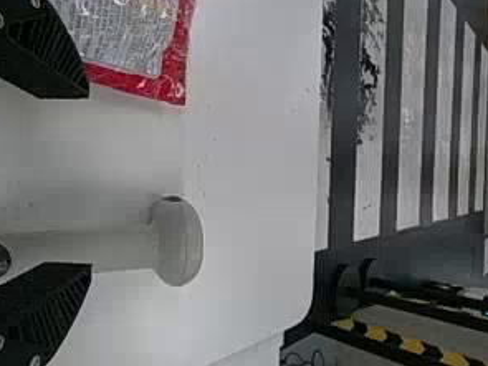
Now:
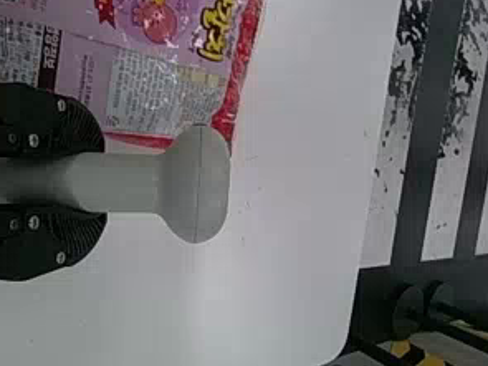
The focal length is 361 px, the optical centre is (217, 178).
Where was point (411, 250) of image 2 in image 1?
[344, 233]
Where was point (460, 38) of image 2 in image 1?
[362, 36]
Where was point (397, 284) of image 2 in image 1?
[337, 264]
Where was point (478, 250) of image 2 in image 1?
[398, 226]
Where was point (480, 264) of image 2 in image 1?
[401, 238]
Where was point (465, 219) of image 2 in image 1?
[385, 199]
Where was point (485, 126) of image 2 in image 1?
[391, 114]
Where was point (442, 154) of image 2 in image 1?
[360, 141]
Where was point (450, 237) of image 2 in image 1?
[375, 217]
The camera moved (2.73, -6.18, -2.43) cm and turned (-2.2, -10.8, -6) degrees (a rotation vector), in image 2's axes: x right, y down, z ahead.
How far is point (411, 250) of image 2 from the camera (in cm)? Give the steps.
In image 1: (344, 233)
Lens distortion: small
With the camera's turn undone = (344, 233) rotated by (2.2, 10.8, 6) degrees = (419, 241)
Shift in y = 241 - 250 = -9 px, too small to triangulate
Depth by eye: about 202.7 cm
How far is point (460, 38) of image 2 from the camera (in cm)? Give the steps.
In image 1: (362, 36)
Lens distortion: small
With the camera's turn undone = (362, 36) rotated by (2.2, 10.8, 6) degrees = (469, 25)
Shift in y = 25 - 38 = -13 px
Pixels from centre = 25 - 178 = -153 px
Depth = (focal length * move down - pixels from centre * move ahead) / shift = (361 * (-6.18) - (-153) * (-2.43)) / (-13) = (-2230.98 - 371.79) / (-13) = -2602.77 / (-13) = 200.2 cm
